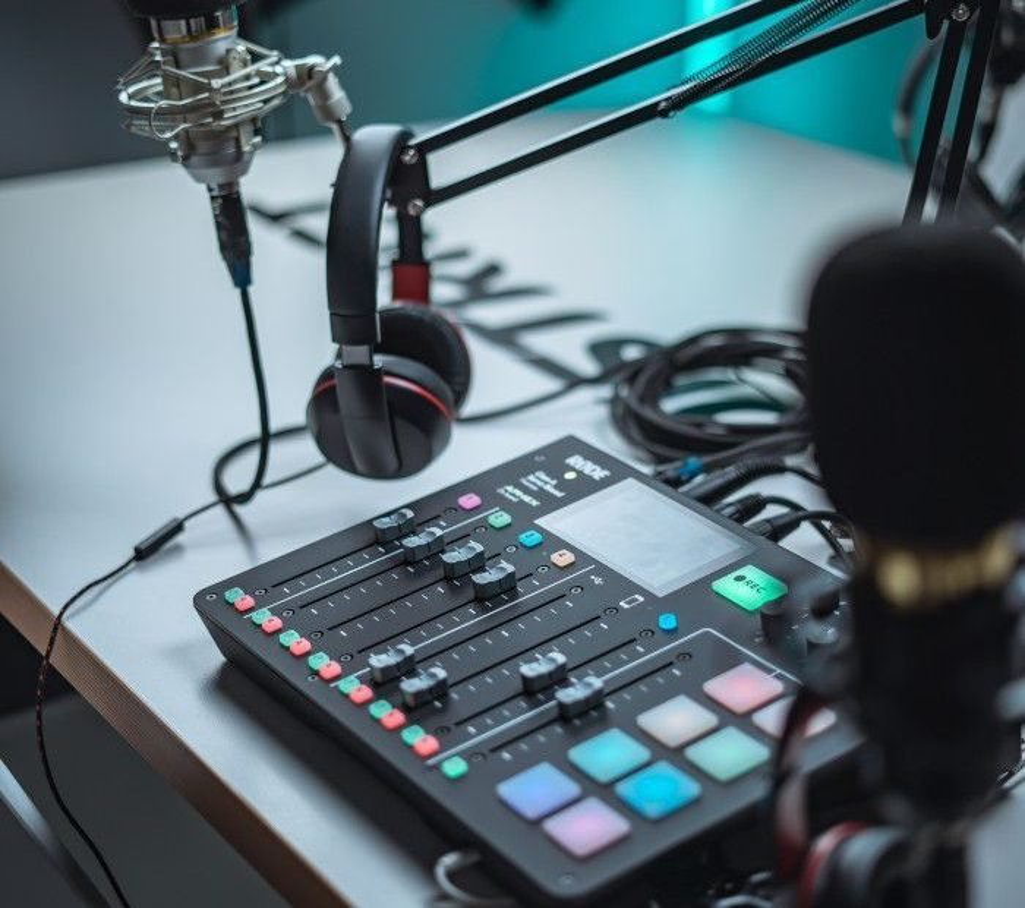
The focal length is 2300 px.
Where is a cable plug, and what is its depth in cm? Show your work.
Location: (731, 479)
Edge pixels: (681, 494), (782, 462)
Span in the image = sqrt((782 - 681)**2 + (494 - 462)**2) = 106 px
Physical span ~ 6.6 cm
Depth = focal length * physical span / span in the image = 2300 * 6.6 / 106 = 143.2 cm
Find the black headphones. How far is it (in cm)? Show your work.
Location: (385, 343)
Edge pixels: (368, 126), (394, 478)
Span in the image = sqrt((394 - 368)**2 + (478 - 126)**2) = 353 px
Physical span ~ 21.5 cm
Depth = focal length * physical span / span in the image = 2300 * 21.5 / 353 = 140.1 cm
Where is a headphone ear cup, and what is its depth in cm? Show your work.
Location: (404, 412)
Edge pixels: (308, 422), (454, 410)
Span in the image = sqrt((454 - 308)**2 + (422 - 410)**2) = 146 px
Physical span ~ 9.0 cm
Depth = focal length * physical span / span in the image = 2300 * 9.0 / 146 = 141.8 cm
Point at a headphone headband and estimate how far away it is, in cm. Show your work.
Location: (359, 232)
Edge pixels: (347, 343), (374, 126)
Span in the image = sqrt((374 - 347)**2 + (343 - 126)**2) = 219 px
Physical span ~ 12.8 cm
Depth = focal length * physical span / span in the image = 2300 * 12.8 / 219 = 134.4 cm
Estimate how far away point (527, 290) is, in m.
1.904
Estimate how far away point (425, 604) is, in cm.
129.5
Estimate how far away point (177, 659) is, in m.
1.346
